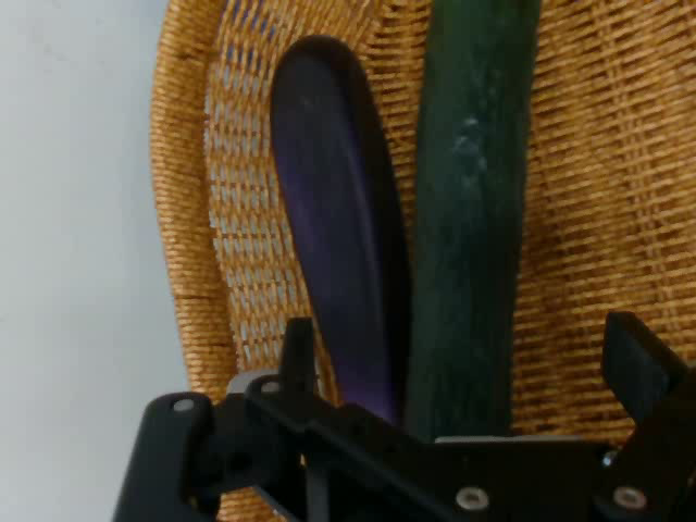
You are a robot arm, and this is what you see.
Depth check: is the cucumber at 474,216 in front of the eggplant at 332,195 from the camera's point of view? Yes
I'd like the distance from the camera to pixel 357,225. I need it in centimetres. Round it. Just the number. 26
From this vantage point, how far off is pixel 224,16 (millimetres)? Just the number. 287
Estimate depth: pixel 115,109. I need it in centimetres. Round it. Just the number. 38
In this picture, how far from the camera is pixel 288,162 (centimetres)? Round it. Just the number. 28
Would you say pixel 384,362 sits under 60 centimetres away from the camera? Yes
